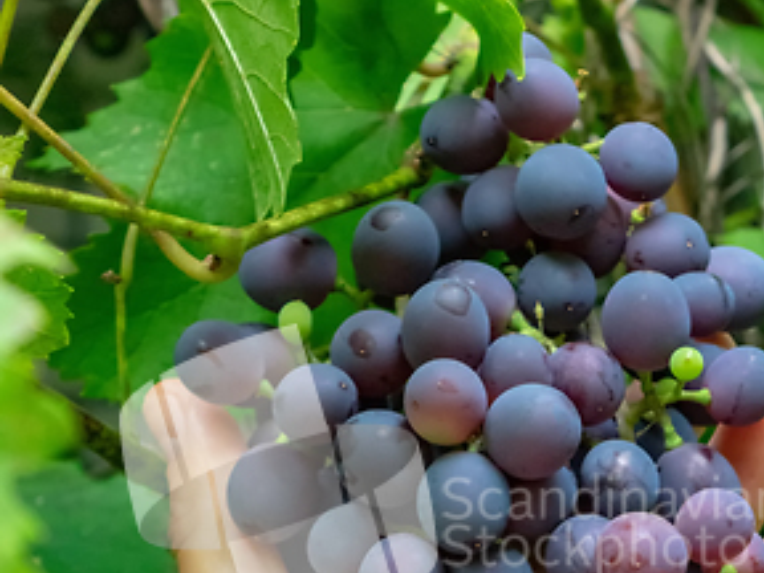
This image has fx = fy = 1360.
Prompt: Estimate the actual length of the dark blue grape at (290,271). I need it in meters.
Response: 0.018

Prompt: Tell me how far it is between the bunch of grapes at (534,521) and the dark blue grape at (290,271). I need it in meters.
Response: 0.064

